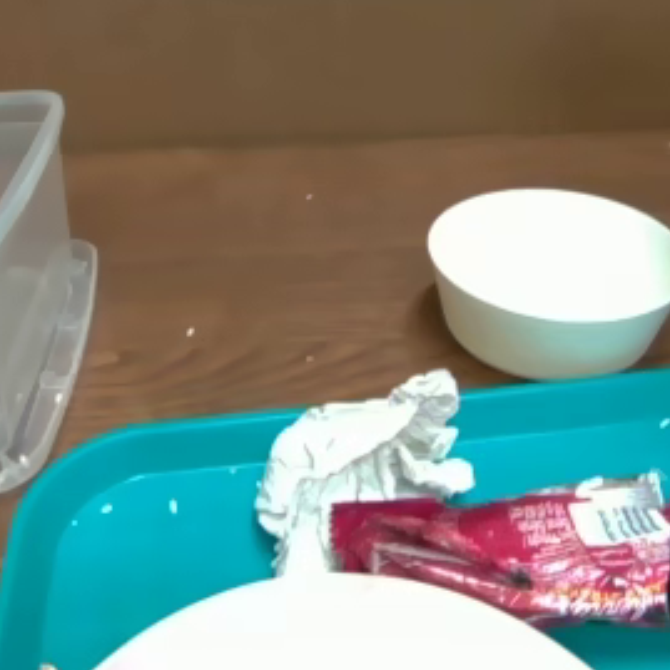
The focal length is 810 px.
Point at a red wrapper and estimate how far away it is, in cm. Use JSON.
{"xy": [511, 539], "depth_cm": 27.6}
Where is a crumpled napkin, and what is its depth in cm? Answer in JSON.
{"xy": [362, 457], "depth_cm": 28.7}
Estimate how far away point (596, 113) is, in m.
0.61
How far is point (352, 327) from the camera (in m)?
0.41
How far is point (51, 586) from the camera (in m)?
0.28
